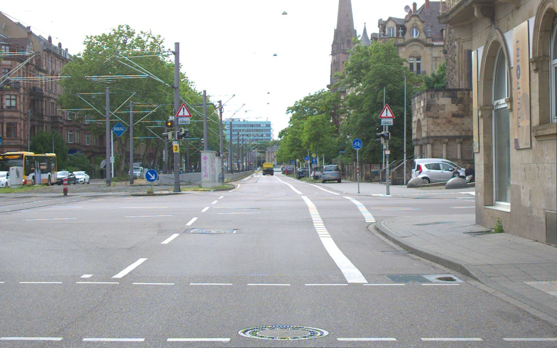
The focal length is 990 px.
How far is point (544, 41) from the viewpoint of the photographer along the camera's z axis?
16719mm

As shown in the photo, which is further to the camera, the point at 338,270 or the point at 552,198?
the point at 552,198

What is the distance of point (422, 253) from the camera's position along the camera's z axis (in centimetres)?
1783

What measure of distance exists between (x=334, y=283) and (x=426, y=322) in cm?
346

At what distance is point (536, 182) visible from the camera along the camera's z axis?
17477 millimetres

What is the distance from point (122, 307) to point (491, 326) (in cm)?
367

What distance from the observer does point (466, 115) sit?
71807mm

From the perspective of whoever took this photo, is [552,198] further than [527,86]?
No

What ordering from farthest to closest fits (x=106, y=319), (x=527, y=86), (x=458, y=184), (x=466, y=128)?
(x=466, y=128), (x=458, y=184), (x=527, y=86), (x=106, y=319)

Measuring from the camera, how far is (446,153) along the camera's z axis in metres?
72.3

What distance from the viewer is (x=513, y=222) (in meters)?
19.1

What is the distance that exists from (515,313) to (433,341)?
75.6 inches

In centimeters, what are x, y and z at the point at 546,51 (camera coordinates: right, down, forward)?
(452, -199, 1664)

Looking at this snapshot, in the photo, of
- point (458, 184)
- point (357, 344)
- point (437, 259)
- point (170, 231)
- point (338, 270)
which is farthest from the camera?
point (458, 184)

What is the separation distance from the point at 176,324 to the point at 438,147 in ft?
211

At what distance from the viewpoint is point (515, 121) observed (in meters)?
21.0

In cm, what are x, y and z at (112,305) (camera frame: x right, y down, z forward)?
(-168, 138, 1022)

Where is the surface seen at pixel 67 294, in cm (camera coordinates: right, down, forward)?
(-234, 139, 1115)

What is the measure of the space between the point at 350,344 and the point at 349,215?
20755 millimetres

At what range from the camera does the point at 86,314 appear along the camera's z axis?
31.9 ft

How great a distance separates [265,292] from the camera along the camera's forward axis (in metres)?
11.6

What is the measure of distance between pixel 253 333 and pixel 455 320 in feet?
6.85
